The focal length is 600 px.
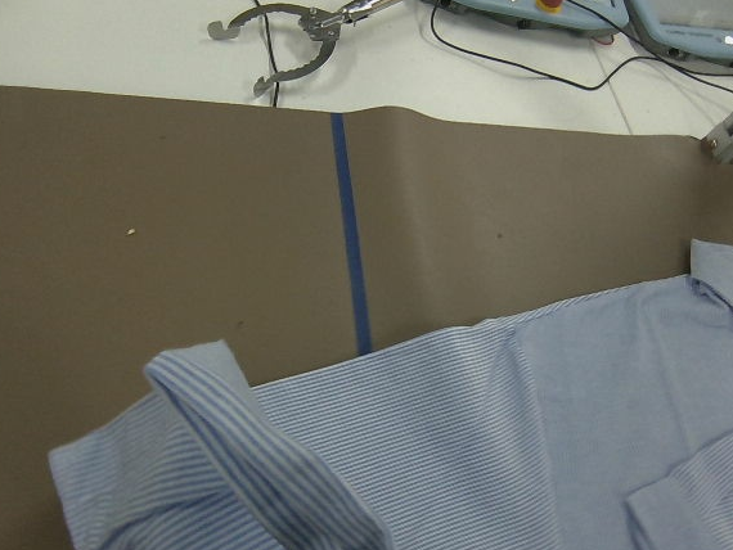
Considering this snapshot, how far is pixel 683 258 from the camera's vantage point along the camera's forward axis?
1.650ft

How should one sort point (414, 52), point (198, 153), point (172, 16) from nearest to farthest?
point (198, 153)
point (172, 16)
point (414, 52)

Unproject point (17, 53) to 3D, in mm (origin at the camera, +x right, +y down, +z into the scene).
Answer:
(-334, -213, 565)

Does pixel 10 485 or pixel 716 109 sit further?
pixel 716 109

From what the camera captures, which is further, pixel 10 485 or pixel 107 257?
pixel 107 257

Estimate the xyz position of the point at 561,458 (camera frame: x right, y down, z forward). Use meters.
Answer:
(0.124, 0.117, 0.384)

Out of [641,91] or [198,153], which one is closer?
[198,153]

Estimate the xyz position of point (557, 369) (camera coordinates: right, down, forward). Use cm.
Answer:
(13.2, 6.5, 41.6)

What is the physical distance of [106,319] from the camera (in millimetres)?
356

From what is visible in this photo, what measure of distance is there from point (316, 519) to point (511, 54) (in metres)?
0.709

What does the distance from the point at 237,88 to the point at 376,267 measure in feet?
0.990

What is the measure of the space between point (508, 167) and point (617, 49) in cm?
44.6

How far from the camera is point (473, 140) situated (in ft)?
1.674

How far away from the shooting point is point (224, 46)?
0.637m

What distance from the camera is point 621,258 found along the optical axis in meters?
0.485

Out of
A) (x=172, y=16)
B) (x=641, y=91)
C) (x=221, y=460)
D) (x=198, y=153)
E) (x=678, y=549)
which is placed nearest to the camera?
(x=221, y=460)

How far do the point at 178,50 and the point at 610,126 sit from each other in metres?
0.509

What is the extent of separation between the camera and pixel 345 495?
17.2cm

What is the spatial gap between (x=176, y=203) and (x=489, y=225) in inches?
9.18

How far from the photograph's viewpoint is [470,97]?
0.699 metres

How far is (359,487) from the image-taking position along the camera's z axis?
1.123ft

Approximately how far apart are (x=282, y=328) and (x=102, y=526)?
16.4cm

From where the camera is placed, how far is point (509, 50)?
0.763 metres
